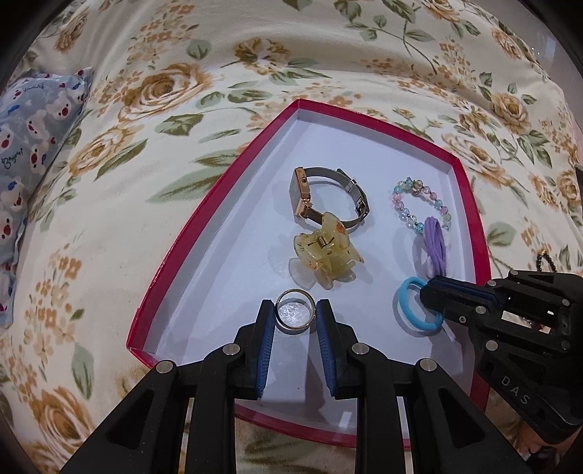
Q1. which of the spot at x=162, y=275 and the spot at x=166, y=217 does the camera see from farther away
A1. the spot at x=166, y=217

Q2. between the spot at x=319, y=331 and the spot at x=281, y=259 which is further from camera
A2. the spot at x=281, y=259

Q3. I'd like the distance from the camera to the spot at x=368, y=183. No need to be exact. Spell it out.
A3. one hundred ninety-three millimetres

